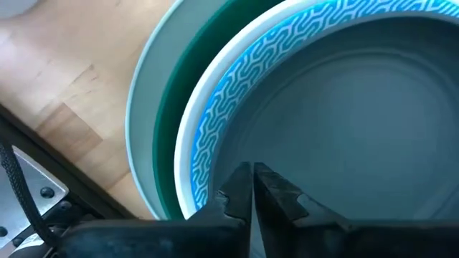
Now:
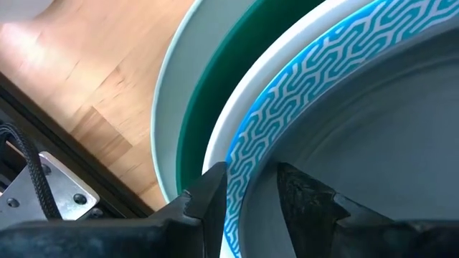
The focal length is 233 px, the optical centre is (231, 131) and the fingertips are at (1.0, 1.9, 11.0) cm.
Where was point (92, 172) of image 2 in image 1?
[59, 167]
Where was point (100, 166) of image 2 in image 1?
[67, 162]
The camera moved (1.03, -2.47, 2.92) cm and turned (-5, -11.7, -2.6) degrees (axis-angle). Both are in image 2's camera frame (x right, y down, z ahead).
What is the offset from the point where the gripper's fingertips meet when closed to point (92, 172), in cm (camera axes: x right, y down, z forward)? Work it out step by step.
In image 1: (59, 167)
Lens distortion: small
With the camera's turn undone = (59, 167) rotated by (5, 11.7, 2.6) degrees = (124, 138)
Parallax in y = 138 − 172 = -34 px
Pixels from centre = 138 − 131 = 7 px
Depth = (focal length × move down − pixels from centre × move ahead) ÷ parallax = (233 × (-2.47) − 7 × 2.92) ÷ (-34) = (-575.51 − 20.44) ÷ (-34) = -595.95 ÷ (-34) = 17.5 cm
Right of the camera ≈ -10.6 cm
Down from the camera ≈ 3.1 cm
Offset = (right, down, depth) − fingertips = (-10.6, 3.1, 17.5) − (1.0, 1.9, 11.0) = (-11.6, 1.2, 6.5) cm
Would closing now pinch that exact spot? no
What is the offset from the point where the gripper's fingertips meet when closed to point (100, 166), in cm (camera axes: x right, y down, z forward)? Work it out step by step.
In image 1: (67, 162)
Lens distortion: small
With the camera's turn undone = (67, 162) rotated by (5, 11.7, 2.6) degrees = (130, 134)
Parallax in y = 134 − 166 = -32 px
Pixels from centre = 134 − 131 = 3 px
Depth = (focal length × move down − pixels from centre × move ahead) ÷ parallax = (233 × (-2.47) − 3 × 2.92) ÷ (-32) = (-575.51 − 8.76) ÷ (-32) = -584.27 ÷ (-32) = 18.3 cm
Right of the camera = (x − centre x) × depth ÷ focal length = (100 − 231) × 18.3 ÷ 233 = -10.3 cm
Down from the camera = (y − centre y) × depth ÷ focal length = (166 − 131) × 18.3 ÷ 233 = 2.7 cm
Offset = (right, down, depth) − fingertips = (-10.3, 2.7, 18.3) − (1.0, 1.9, 11.0) = (-11.3, 0.8, 7.3) cm
Would closing now pinch that exact spot? no
